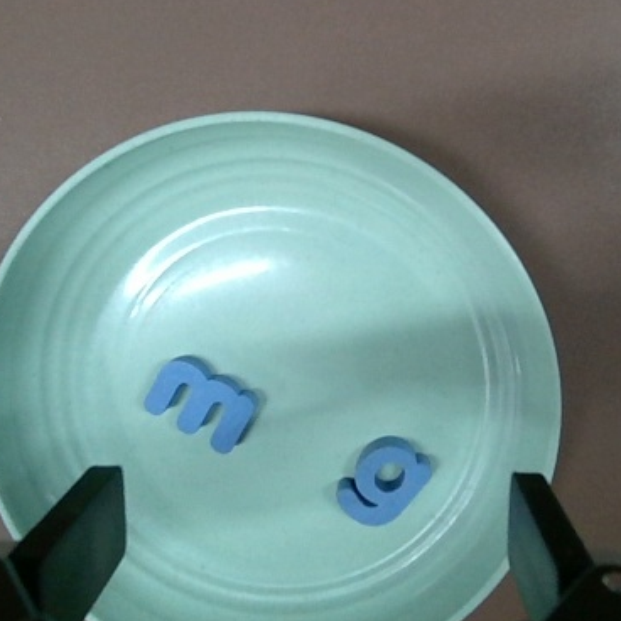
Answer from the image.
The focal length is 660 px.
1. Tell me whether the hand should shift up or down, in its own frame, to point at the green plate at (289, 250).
up
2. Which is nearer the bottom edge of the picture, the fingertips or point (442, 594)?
point (442, 594)
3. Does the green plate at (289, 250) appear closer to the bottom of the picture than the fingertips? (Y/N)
N
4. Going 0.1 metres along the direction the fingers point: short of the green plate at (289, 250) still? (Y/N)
N
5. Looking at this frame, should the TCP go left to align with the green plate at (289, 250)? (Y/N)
Y
